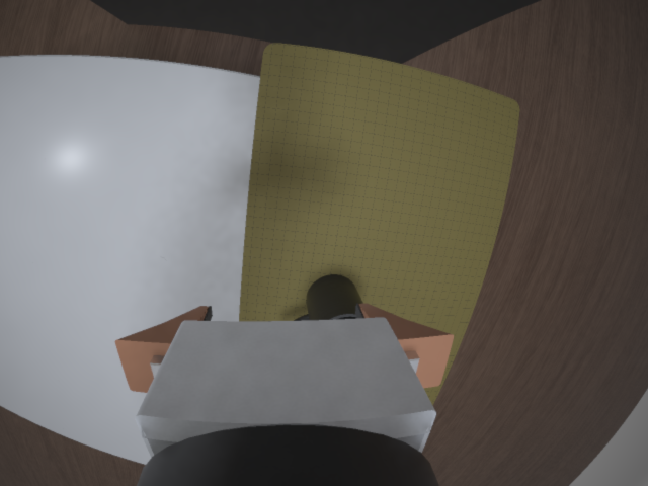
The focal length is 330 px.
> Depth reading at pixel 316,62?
0.326 m
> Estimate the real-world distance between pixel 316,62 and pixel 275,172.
0.132 m
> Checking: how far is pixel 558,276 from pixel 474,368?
0.666 m
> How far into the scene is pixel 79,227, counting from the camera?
0.344 m
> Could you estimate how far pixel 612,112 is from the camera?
1.243 m
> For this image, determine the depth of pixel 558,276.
1.489 m
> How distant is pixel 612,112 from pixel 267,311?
2.010 m
